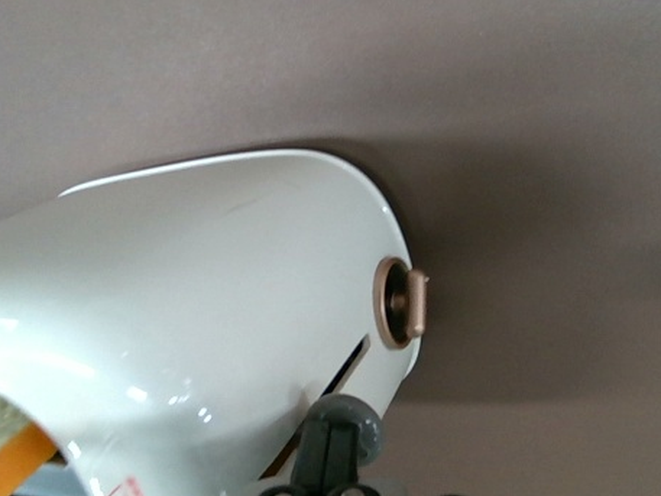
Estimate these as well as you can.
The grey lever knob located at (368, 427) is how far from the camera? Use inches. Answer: 6.1 in from the camera.
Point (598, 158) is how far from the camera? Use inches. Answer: 8.6 in from the camera.
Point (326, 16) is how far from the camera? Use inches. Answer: 9.5 in from the camera.
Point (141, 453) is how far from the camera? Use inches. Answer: 5.7 in from the camera.
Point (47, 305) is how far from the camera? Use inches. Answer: 6.0 in from the camera.
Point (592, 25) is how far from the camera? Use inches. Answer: 7.9 in from the camera.
